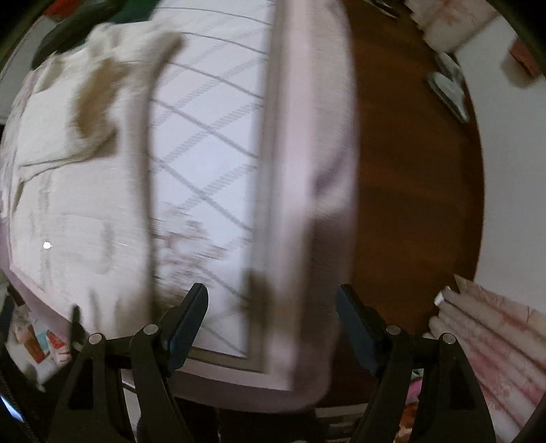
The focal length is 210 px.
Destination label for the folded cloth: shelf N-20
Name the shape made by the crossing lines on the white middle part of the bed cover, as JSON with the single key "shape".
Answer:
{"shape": "diamond"}
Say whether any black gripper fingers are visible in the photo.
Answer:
Yes, black gripper fingers are visible at the bottom of the photo.
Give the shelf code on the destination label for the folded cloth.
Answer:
N-20
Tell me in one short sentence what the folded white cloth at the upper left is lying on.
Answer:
The folded white cloth is lying on the bed.
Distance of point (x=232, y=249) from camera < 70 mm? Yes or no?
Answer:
No
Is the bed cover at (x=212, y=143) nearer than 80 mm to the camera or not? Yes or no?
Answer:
No
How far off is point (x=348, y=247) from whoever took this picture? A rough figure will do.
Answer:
174 mm, roughly.
